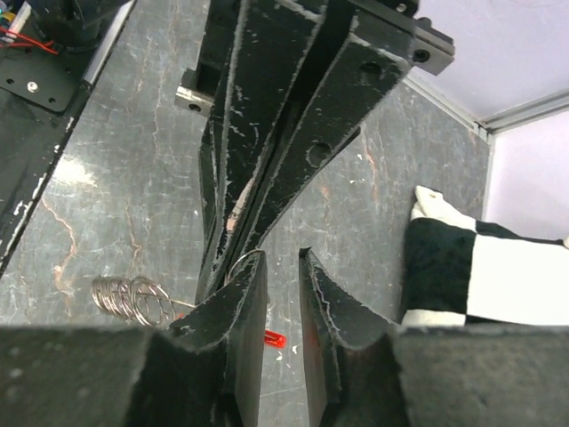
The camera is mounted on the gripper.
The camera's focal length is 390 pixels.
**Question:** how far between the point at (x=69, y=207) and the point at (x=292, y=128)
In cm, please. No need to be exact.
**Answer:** 37 cm

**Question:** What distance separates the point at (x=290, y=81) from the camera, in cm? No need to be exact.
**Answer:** 12 cm

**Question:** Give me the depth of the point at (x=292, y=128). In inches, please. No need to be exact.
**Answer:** 5 in

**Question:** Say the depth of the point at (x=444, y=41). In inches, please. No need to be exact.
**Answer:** 5 in

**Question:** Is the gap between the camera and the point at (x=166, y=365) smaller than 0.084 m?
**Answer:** yes

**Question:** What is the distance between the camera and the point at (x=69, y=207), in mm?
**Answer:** 414 mm

